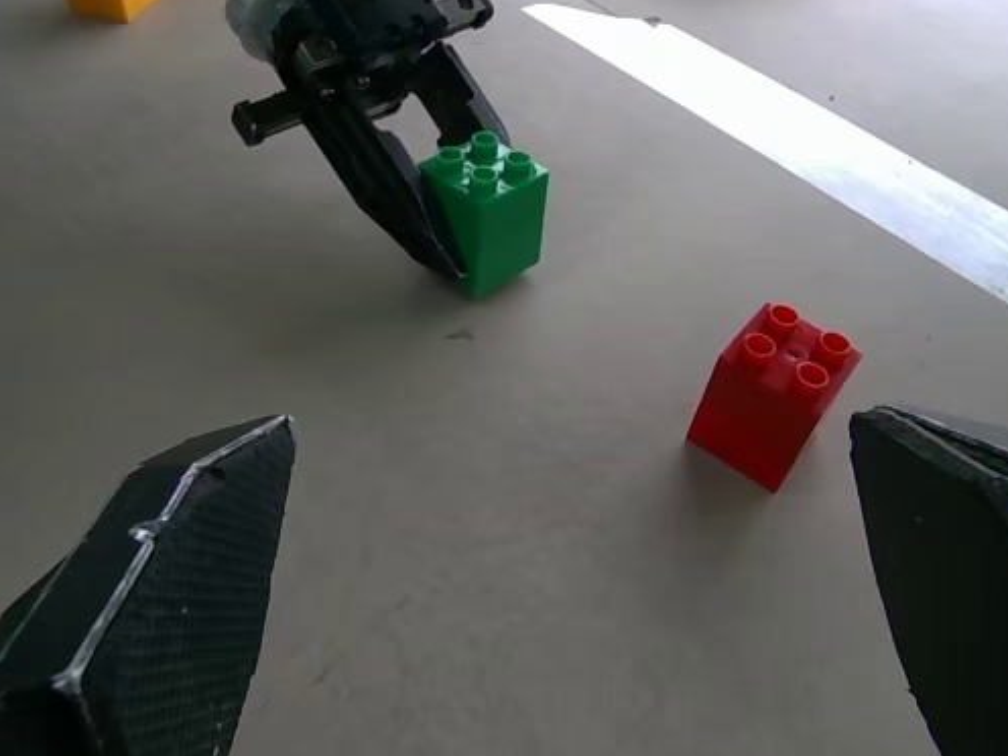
<question>How far should the jaws open to grab the green cube (millimetres)?</question>
<answer>32 mm</answer>
<question>Can you estimate how long the green cube is (millimetres)?</question>
<answer>48 mm</answer>
